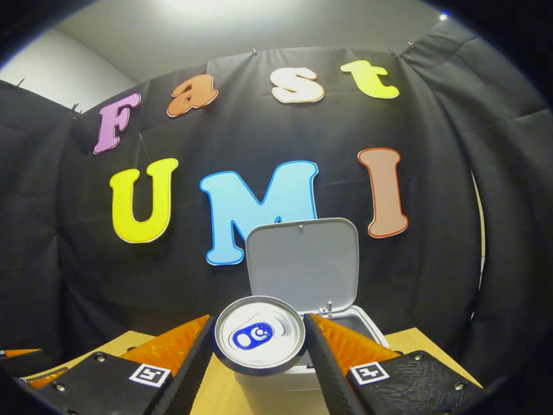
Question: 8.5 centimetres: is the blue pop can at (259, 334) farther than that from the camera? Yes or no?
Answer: Yes.

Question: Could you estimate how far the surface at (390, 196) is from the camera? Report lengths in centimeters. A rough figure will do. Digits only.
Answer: 59

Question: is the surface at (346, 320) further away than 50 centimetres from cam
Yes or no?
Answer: No.

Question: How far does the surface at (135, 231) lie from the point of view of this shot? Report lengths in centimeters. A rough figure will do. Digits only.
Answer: 59

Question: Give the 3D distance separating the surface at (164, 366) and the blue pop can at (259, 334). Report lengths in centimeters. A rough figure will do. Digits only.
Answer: 6

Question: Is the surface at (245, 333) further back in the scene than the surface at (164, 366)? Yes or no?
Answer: Yes.

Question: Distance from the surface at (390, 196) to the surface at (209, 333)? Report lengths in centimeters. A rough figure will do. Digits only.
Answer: 63

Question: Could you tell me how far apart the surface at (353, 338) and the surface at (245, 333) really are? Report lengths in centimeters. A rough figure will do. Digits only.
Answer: 7

